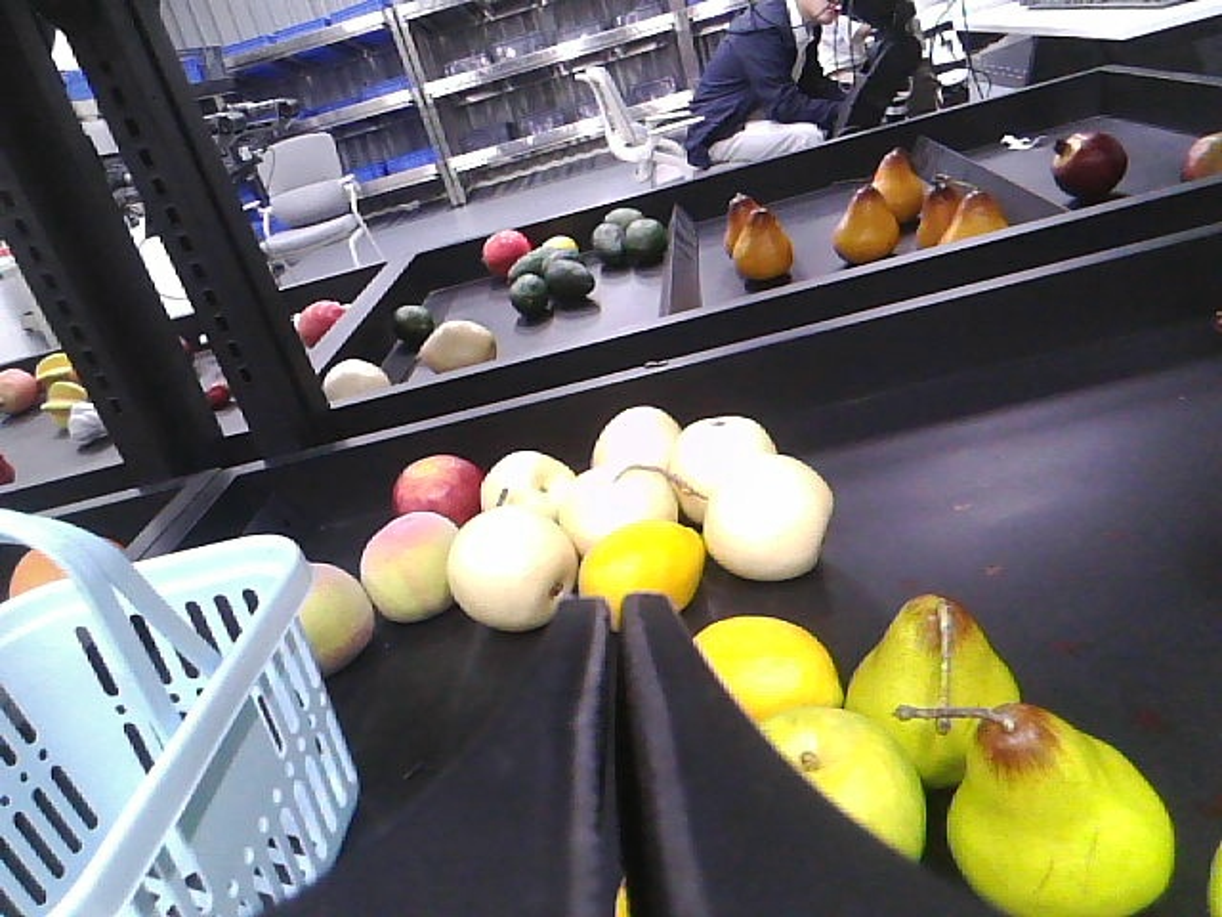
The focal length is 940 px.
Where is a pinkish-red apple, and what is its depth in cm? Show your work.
Pixel: (405, 554)
Edges: (402, 622), (411, 513)
Size in the image = sqrt((411 - 402)**2 + (622 - 513)**2) = 109 px
Actual size ~ 7.9 cm
Distance from the camera = focal length * actual size / size in the image = 940 * 7.9 / 109 = 68.1 cm
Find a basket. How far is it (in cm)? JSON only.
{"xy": [180, 774], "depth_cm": 34.7}
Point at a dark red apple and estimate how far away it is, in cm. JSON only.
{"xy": [1093, 161], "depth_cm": 108.7}
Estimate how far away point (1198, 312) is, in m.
0.786
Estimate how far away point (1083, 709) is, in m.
0.450
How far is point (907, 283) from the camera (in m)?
0.894
